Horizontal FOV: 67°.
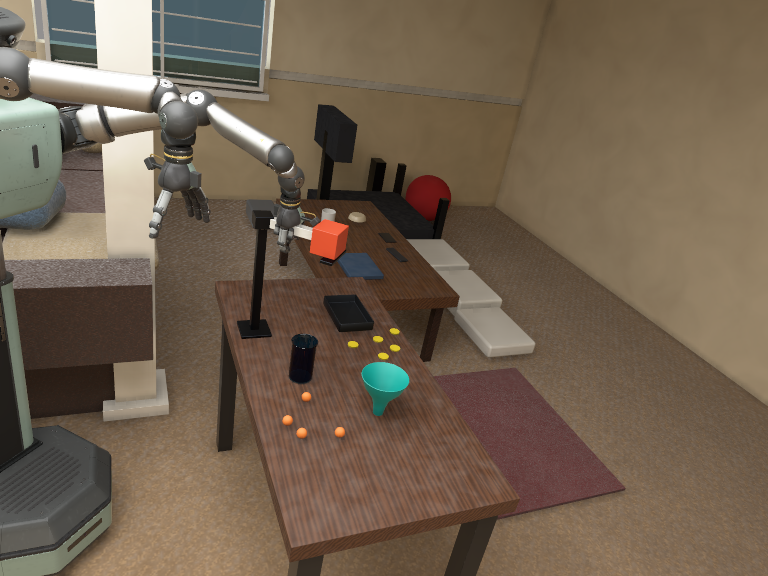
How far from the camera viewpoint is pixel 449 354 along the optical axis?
3.521 metres

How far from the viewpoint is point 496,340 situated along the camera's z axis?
3.584m

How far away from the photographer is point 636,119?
446.9 centimetres

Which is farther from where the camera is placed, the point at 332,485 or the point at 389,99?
the point at 389,99

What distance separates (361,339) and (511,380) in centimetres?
159.9

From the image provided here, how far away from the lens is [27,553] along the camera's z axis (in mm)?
1798

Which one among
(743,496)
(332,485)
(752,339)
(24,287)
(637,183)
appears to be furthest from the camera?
(637,183)

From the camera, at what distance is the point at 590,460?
2864 millimetres

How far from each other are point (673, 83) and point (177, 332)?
12.282 ft

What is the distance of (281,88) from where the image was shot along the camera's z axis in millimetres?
4805

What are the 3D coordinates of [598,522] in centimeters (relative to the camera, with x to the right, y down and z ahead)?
(93.3, 102.0, 254.2)

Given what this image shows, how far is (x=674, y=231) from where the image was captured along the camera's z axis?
4.193 metres

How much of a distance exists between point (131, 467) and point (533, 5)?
496.3 cm

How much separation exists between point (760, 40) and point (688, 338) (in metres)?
1.955

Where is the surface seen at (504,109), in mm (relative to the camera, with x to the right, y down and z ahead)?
(1170, -1733, 5675)

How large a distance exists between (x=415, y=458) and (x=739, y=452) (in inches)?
97.34

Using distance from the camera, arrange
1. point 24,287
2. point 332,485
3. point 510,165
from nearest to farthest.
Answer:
point 332,485 → point 24,287 → point 510,165

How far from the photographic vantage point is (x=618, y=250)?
4675mm

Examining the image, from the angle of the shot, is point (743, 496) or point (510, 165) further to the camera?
point (510, 165)

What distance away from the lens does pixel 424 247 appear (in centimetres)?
444.4

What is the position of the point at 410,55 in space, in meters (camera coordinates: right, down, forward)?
(0.230, -2.016, 5.068)

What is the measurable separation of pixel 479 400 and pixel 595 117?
115.26 inches

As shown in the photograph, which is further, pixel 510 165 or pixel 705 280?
pixel 510 165
